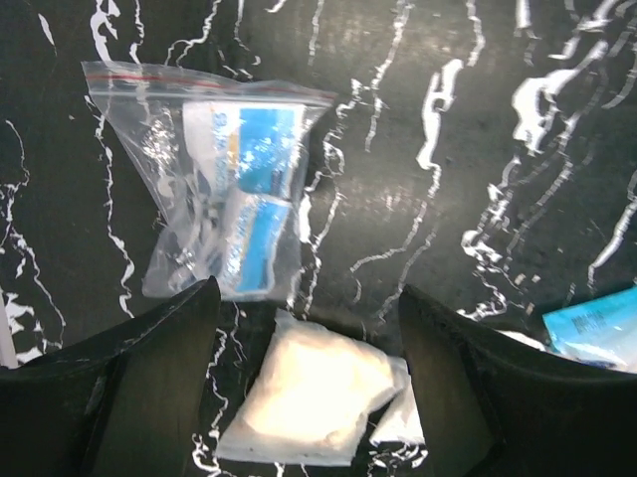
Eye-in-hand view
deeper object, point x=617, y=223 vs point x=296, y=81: point x=617, y=223
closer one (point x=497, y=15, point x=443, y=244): point x=497, y=15
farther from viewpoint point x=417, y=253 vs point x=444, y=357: point x=417, y=253
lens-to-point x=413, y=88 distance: 18.2 centimetres
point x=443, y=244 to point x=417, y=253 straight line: 1.6 centimetres
